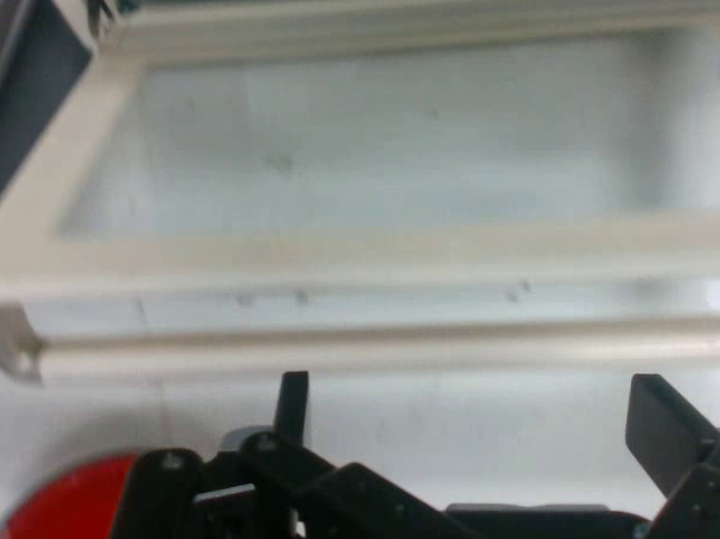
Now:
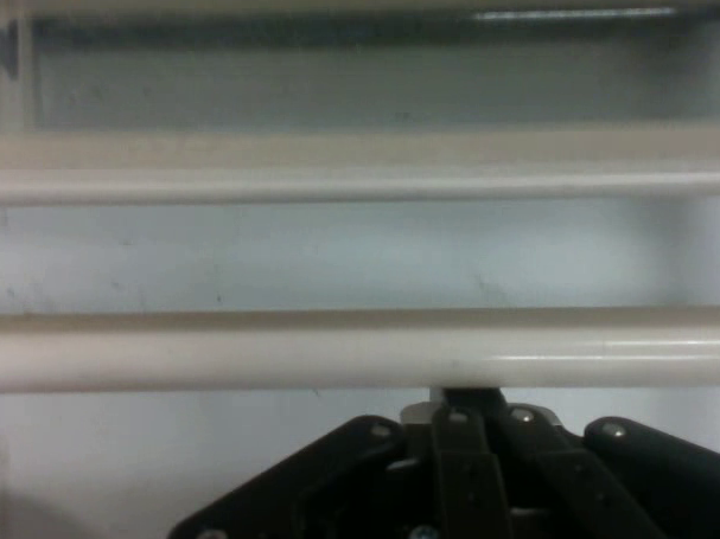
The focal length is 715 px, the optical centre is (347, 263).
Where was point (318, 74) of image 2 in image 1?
[361, 71]
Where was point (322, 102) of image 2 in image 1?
[366, 98]
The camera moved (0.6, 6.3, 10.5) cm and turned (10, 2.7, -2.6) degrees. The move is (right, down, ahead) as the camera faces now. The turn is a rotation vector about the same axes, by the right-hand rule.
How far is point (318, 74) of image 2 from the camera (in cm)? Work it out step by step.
Same point in image 1: (361, 71)
Lens distortion: small
Corrected for the turn = (361, 71) rotated by (-10, -2.7, 2.6) degrees = (333, 200)
Shift in y = 200 - 74 = 126 px
Pixels from centre = 200 - 263 = -63 px
Depth = (focal length × move down - pixels from centre × move ahead) / shift = (715 × 6.3 - (-63) × 10.5) / 126 = (4504.5 - (-661.5)) / 126 = 5166 / 126 = 41.0 cm
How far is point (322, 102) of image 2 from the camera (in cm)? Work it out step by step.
Same point in image 1: (366, 98)
Lens distortion: small
Corrected for the turn = (366, 98) rotated by (-10, -2.7, 2.6) degrees = (337, 226)
Shift in y = 226 - 102 = 124 px
Pixels from centre = 226 - 263 = -37 px
Depth = (focal length × move down - pixels from centre × move ahead) / shift = (715 × 6.3 - (-37) × 10.5) / 124 = (4504.5 - (-388.5)) / 124 = 4893 / 124 = 39.5 cm
